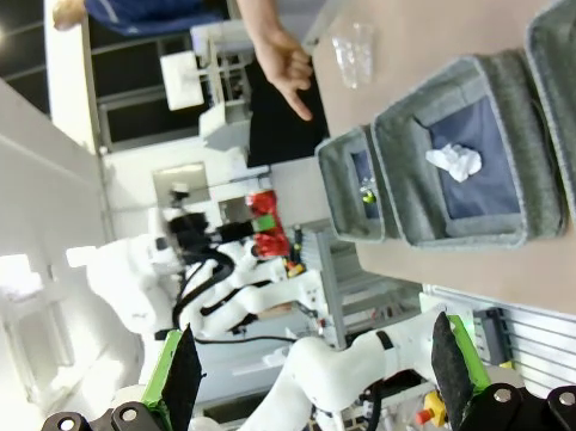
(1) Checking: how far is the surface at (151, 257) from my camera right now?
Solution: 71.9 cm
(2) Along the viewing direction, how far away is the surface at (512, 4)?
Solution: 42.3 cm
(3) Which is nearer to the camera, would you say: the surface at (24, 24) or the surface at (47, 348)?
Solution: The surface at (47, 348)
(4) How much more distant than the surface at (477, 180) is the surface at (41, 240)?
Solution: 253.0 cm
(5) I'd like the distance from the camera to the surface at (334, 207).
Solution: 103.0 cm
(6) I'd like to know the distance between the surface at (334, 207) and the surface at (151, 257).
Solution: 47.1 cm
